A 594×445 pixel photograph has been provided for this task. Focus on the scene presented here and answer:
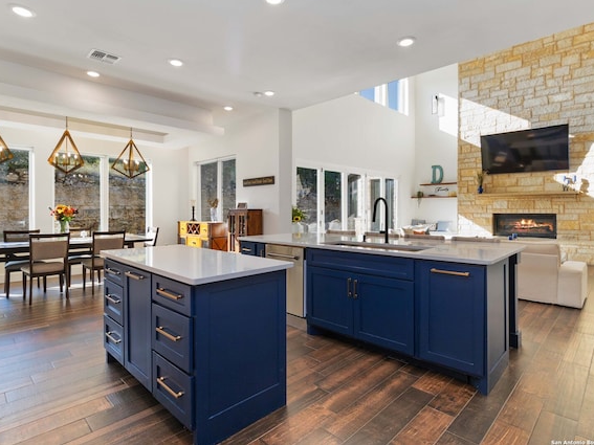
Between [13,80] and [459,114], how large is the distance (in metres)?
9.04

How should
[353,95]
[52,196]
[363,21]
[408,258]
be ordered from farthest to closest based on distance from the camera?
[353,95] > [52,196] > [363,21] > [408,258]

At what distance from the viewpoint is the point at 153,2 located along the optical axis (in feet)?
9.32

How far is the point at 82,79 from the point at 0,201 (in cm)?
290

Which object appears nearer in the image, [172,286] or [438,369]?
[172,286]

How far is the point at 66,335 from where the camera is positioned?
3397 millimetres

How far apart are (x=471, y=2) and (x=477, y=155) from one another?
6685 millimetres

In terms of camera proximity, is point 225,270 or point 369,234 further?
point 369,234

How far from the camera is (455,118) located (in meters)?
10.1

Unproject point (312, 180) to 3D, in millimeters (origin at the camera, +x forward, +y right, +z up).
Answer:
(7837, 359, 944)

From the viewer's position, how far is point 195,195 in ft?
26.6

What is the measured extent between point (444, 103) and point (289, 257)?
9.01 metres

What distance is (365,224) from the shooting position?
28.8 ft

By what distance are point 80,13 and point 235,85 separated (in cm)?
200

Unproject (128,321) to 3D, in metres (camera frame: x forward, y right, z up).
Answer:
(2.38, -1.14, -0.67)

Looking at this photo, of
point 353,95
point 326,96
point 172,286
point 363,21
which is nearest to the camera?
point 172,286

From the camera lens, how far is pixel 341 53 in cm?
376

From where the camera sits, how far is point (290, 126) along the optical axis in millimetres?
5989

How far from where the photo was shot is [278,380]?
2123mm

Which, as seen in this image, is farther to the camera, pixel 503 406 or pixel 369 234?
pixel 369 234

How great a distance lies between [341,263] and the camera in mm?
2987

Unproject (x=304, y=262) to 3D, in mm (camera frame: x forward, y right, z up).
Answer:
(3495, 76, -399)

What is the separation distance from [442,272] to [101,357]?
109 inches
